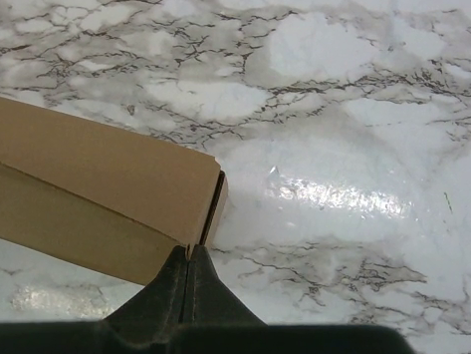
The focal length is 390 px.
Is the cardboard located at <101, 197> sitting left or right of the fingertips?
left
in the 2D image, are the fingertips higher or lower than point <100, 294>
higher
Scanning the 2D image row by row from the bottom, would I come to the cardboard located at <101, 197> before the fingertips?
no
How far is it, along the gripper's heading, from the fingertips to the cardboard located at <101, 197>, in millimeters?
24
